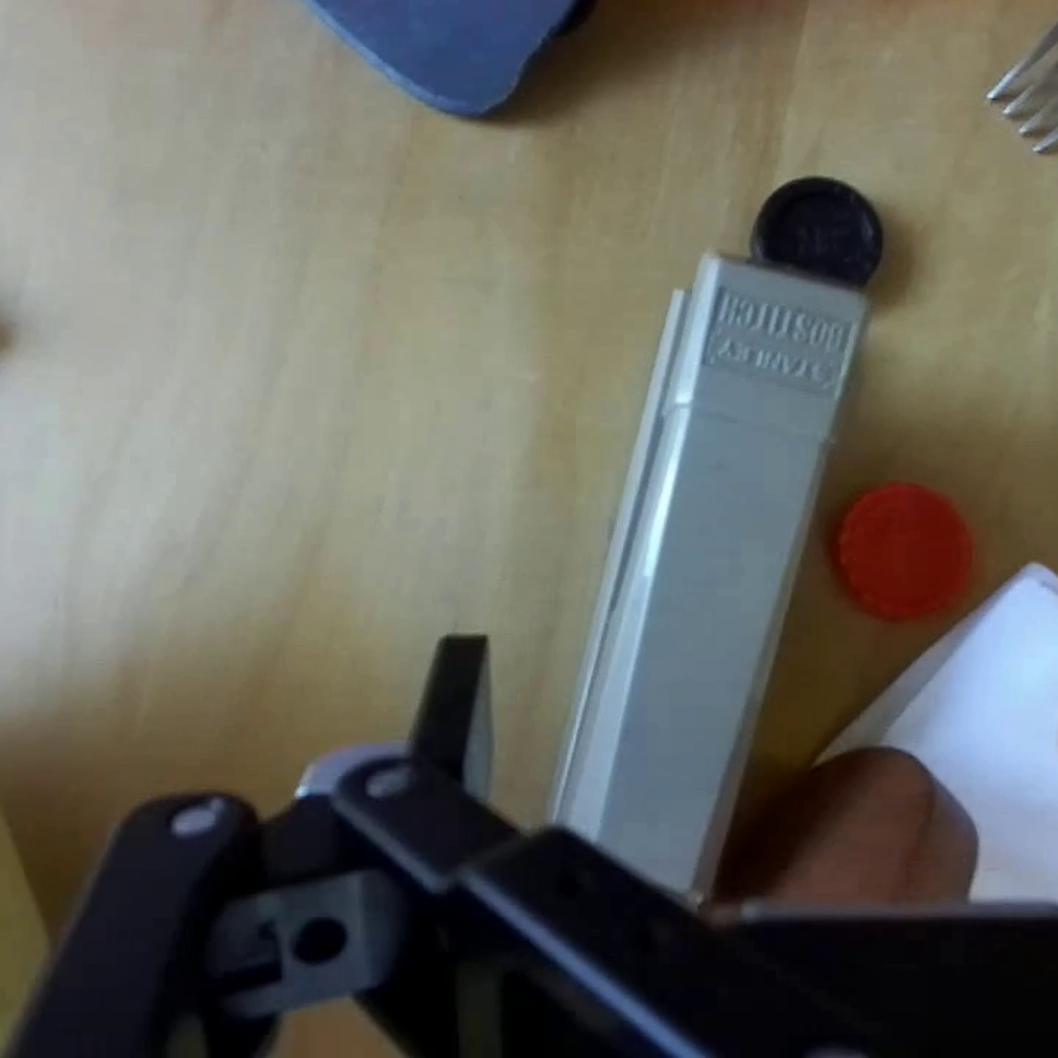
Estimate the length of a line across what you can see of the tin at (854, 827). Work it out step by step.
Physical size ≈ 4.8 cm
Opposite edges: (749, 826), (974, 829)
Apparent size = √((974 − 749)² + (829 − 826)²) = 225 px
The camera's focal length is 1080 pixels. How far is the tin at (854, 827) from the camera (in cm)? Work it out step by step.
Distance from the camera = focal length × physical size ÷ apparent size = 1080 × 4.8 ÷ 225 = 23.0 cm
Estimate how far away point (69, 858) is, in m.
0.239
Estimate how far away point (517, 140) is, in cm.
27.0
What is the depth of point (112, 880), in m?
0.098
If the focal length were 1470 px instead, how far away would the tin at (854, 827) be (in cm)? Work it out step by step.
Distance from the camera = focal length × physical size ÷ apparent size = 1470 × 4.8 ÷ 225 = 31.4 cm
